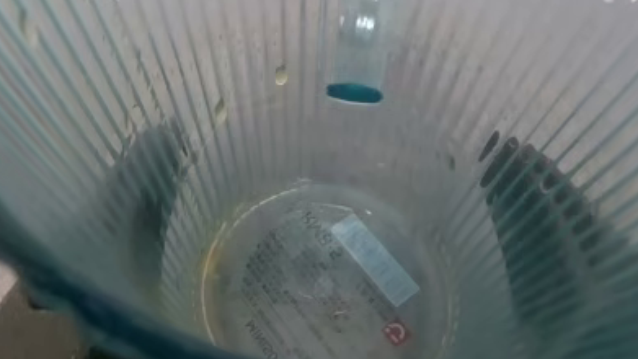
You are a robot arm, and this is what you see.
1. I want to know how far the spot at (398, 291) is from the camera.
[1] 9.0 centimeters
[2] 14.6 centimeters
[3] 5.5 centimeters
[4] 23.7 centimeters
2
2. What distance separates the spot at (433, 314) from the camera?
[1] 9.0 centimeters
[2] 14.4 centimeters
2
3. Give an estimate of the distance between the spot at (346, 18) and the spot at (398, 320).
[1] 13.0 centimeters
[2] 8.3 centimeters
2
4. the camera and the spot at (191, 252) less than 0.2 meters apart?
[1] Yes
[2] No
1
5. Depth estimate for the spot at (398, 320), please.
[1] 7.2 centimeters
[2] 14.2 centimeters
2
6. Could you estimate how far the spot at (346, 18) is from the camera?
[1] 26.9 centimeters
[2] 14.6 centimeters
2
